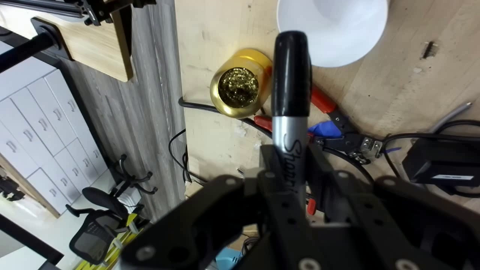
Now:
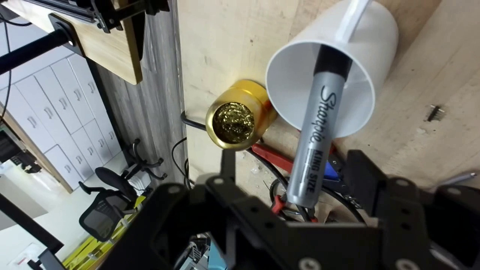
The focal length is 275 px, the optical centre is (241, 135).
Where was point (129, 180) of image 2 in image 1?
[118, 198]
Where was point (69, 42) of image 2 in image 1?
[55, 45]
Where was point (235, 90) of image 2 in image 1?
[237, 58]
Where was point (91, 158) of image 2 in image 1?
[77, 179]
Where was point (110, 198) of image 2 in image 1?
[101, 218]
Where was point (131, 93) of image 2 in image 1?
[114, 108]
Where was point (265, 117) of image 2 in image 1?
[267, 82]
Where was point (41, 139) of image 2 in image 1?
[23, 163]
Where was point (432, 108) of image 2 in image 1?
[426, 45]
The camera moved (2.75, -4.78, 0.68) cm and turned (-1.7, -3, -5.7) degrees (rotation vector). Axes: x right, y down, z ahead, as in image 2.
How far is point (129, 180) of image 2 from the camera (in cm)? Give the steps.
Same point in image 1: (118, 198)
Lens distortion: small
Without the rotation = (118, 198) rotated by (1.7, 3, 5.7) degrees = (130, 177)
Shift in y = 177 - 180 = -3 px, too small to triangulate
Depth ≈ 407.1 cm
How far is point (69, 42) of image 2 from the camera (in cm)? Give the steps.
Same point in image 1: (55, 45)
Lens distortion: small
Without the rotation = (55, 45) rotated by (1.7, 3, 5.7) degrees = (83, 22)
Shift in y = 22 - 42 = -20 px
Pixels from centre = 22 - 135 = -113 px
Depth = (focal length * move down - pixels from centre * move ahead) / shift = (275 * (-4.78) - (-113) * 0.68) / (-20) = (-1314.5 - (-76.84)) / (-20) = -1237.66 / (-20) = 61.9 cm
